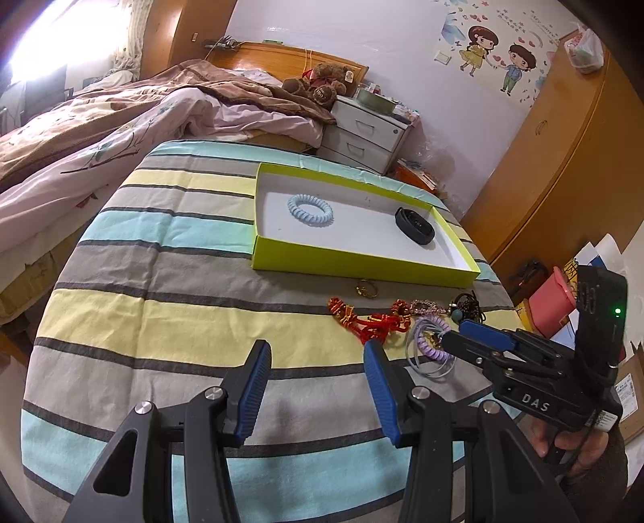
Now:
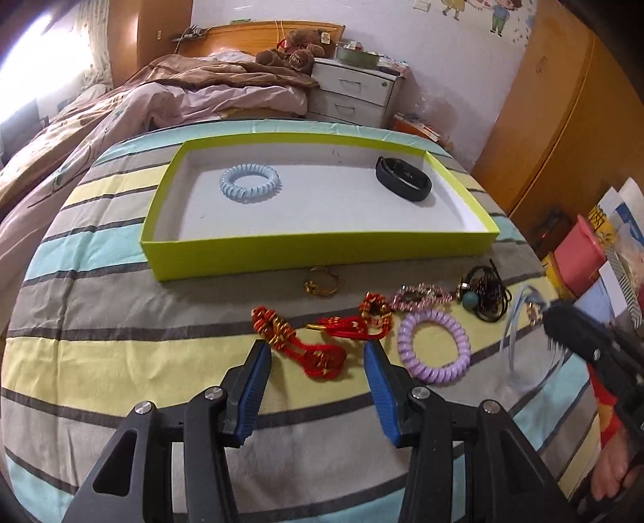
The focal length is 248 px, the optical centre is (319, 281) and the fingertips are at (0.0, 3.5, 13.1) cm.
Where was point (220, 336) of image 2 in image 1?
[306, 313]
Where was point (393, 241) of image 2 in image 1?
[413, 269]
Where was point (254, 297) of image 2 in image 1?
[325, 291]
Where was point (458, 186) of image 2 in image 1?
[453, 236]
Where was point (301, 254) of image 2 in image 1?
[352, 268]
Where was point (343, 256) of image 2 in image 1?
[377, 274]
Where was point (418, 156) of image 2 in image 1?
[426, 210]
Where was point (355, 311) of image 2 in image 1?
[388, 310]
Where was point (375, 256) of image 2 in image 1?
[399, 278]
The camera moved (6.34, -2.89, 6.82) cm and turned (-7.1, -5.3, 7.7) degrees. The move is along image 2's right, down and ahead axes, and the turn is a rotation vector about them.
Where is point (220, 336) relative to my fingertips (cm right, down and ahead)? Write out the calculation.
In image 1: (306, 313)
Lens distortion: small
Without the rotation = (306, 313) rotated by (7.1, 5.3, -7.7) degrees = (331, 282)
Parallax in x = 331 - 220 = 111 px
Pixels from centre = 331 - 319 = 12 px
Depth = (focal length * move right - pixels from centre * move ahead) / parallax = (248 * 6.34 - 12 * 6.82) / 111 = (1572.32 - 81.84) / 111 = 1490.48 / 111 = 13.4 cm
Right of the camera: about -5.7 cm
Down from the camera: about 3.2 cm
From the fingertips = (right, down, depth) - fingertips = (-5.7, 3.2, 13.4) - (0.0, 3.5, 13.1) = (-5.7, -0.3, 0.3) cm
Would the fingertips close on that exact spot? no
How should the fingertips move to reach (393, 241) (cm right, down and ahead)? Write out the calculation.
In image 1: (413, 269)
Lens distortion: too large to triangulate
Depth: about 15.5 cm
Right of the camera: about 4.8 cm
Down from the camera: about -2.6 cm
From the fingertips = (right, down, depth) - fingertips = (4.8, -2.6, 15.5) - (0.0, 3.5, 13.1) = (4.8, -6.1, 2.4) cm
Would the fingertips close on that exact spot? no
